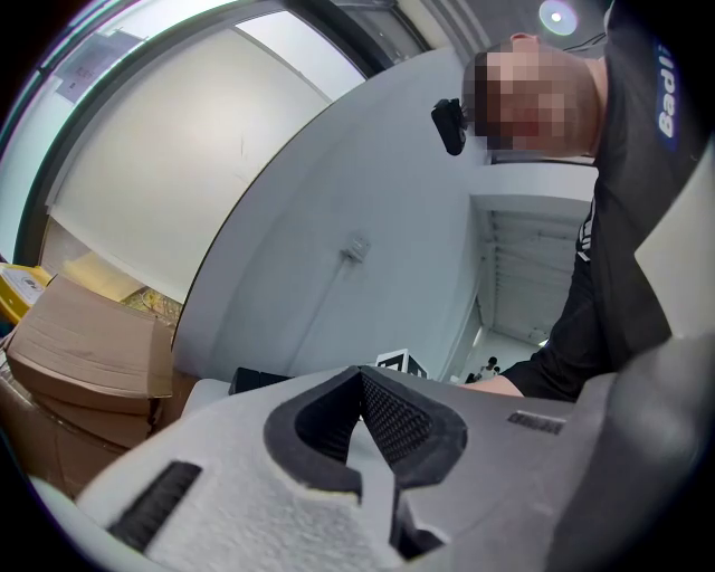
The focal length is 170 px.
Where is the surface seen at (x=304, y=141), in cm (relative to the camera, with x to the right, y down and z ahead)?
(-14.7, -38.8, 36.6)

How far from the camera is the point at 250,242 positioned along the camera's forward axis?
35.2 cm

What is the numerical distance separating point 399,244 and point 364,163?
0.35m

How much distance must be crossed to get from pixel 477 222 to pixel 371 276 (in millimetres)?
1521

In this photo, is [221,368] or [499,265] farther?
[499,265]

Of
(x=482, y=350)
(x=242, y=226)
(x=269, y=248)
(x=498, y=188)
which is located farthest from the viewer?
(x=482, y=350)

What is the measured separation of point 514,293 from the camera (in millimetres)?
2341

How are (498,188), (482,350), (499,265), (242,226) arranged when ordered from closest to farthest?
(242,226) < (498,188) < (499,265) < (482,350)

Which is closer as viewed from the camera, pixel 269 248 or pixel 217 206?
pixel 269 248

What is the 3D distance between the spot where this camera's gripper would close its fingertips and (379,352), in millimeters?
745

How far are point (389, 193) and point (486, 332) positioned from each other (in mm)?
5179

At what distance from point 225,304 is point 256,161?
1.903ft

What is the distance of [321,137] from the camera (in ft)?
1.29

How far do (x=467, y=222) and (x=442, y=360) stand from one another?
1369 mm

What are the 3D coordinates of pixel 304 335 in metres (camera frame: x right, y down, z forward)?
(-0.173, 0.166, 0.511)

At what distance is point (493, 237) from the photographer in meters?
1.62

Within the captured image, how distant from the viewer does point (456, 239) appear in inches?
44.33

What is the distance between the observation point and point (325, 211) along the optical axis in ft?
1.54

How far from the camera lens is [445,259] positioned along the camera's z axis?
3.467 feet

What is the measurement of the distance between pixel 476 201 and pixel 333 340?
1.59 meters

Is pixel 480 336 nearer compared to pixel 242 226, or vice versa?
pixel 242 226

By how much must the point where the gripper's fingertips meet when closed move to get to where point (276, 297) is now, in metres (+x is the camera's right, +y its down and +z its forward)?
(-0.231, -0.015, 0.320)

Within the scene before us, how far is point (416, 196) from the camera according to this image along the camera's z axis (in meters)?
0.73

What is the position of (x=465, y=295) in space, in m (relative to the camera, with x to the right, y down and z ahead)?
(1.110, 0.123, 1.587)

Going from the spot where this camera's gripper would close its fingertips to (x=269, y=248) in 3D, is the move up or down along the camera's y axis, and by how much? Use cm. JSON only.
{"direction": "up", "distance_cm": 14.1}

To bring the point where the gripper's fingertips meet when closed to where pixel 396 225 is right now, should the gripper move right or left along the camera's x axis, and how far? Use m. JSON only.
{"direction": "right", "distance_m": 0.149}

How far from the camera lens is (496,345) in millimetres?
3774
